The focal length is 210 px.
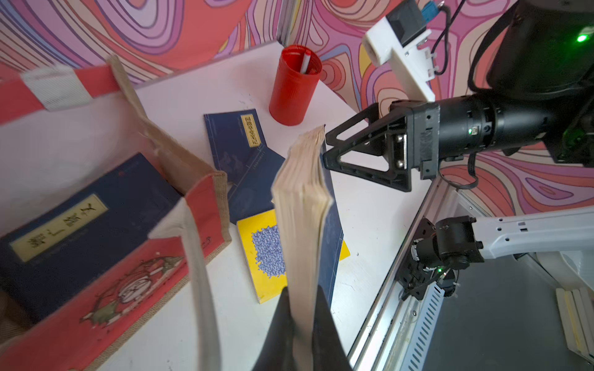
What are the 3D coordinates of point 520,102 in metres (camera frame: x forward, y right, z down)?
(0.193, 0.207, -0.070)

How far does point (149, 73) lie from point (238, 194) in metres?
0.40

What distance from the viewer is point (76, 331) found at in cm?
18.5

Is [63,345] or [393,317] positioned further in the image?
[393,317]

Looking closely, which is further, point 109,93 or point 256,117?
point 256,117

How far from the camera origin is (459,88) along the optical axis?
1.758 feet

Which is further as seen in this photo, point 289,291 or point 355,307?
point 355,307

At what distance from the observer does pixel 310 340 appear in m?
0.07

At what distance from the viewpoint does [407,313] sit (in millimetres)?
439

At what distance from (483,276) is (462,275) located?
7.4 cm

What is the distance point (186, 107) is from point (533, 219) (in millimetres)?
734

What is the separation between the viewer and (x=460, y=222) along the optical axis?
0.41m

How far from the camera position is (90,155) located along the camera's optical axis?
27.1cm

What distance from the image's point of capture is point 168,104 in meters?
0.50

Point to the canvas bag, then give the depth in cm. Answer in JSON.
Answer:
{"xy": [128, 289], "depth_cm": 21.2}

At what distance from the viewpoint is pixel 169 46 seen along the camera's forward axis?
1.732 ft

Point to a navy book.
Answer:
(301, 208)

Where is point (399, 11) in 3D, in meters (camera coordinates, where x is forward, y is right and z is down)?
(0.185, 0.090, -0.142)

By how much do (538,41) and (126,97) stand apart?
38.2 centimetres
